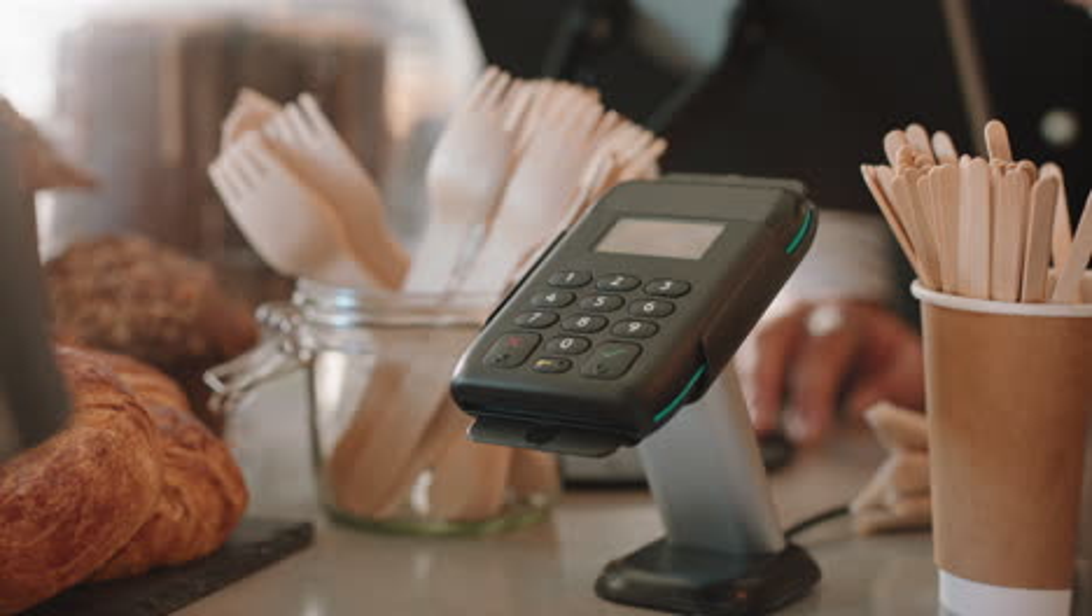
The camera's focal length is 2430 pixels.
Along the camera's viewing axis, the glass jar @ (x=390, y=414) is 35.4 in out.
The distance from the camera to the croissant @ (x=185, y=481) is 32.8 in.
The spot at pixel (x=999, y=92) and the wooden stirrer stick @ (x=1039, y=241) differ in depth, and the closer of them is the wooden stirrer stick @ (x=1039, y=241).
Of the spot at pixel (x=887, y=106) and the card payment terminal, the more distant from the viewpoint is the spot at pixel (x=887, y=106).
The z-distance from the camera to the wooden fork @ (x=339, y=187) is 35.6 in.
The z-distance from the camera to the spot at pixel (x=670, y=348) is 28.9 in.
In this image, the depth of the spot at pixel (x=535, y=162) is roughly 34.2 in.
